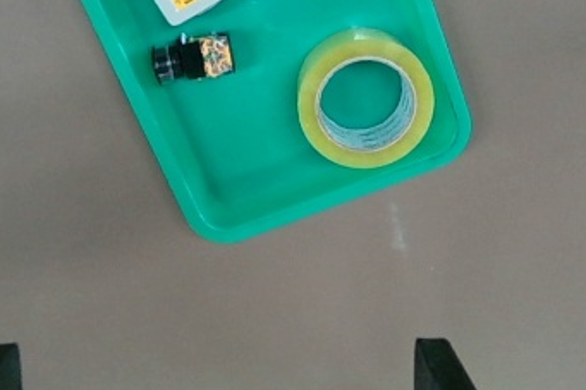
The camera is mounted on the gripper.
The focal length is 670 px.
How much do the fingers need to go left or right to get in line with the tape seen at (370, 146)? Close to 100 mm to the right.
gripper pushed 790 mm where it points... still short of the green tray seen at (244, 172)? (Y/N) N
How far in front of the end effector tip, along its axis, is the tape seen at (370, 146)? 401 mm or so.
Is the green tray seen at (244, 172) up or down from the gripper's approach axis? Shift down.
